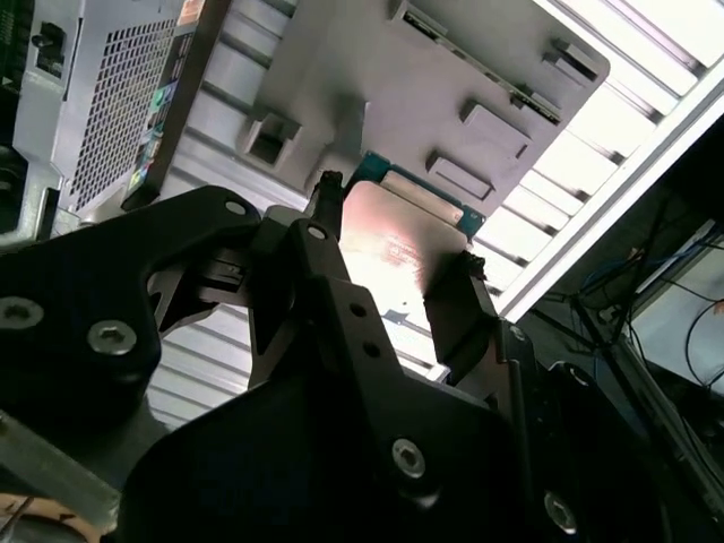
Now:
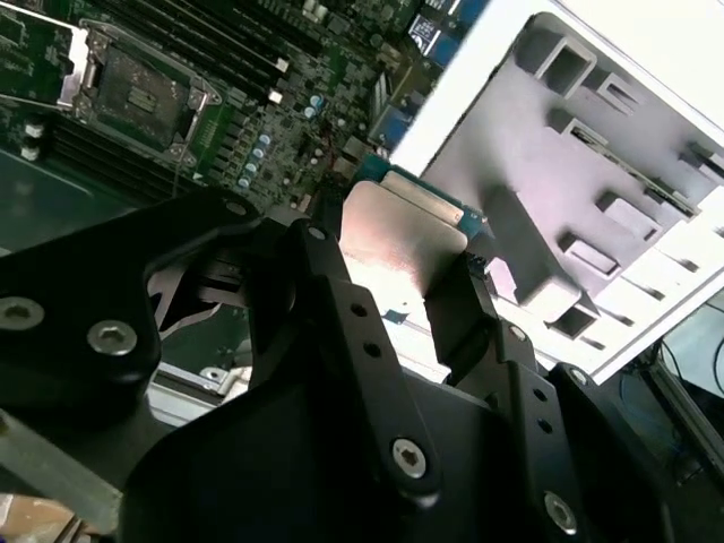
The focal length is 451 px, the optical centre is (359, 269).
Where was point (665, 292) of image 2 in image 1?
[556, 226]
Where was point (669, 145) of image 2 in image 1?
[531, 44]
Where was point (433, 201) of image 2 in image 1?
moved
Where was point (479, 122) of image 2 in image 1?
[311, 16]
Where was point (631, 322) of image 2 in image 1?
[526, 263]
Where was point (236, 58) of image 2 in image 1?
out of view
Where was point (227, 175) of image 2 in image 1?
hidden
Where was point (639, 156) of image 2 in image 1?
[498, 57]
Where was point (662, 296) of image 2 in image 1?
[554, 232]
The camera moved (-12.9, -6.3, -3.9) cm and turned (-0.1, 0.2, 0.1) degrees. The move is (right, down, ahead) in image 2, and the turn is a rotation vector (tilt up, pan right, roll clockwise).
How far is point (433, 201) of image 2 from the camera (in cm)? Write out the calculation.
In image 1: it moved, so can't triangulate
Estimated depth ≈ 13.9 cm
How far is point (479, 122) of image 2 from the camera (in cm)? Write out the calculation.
In image 1: (311, 16)
Lens distortion: small
Without the rotation = (311, 16) rotated by (0.1, -0.2, -0.1) degrees = (309, 15)
Shift in x = 309 - 479 = -170 px
Pixels from centre = 309 - 359 = -50 px
Depth = (focal length * move right - pixels from centre * move ahead) / shift = (451 * (-12.9) - (-50) * (-3.9)) / (-170) = (-5817.9 - 195) / (-170) = -6012.9 / (-170) = 35.4 cm
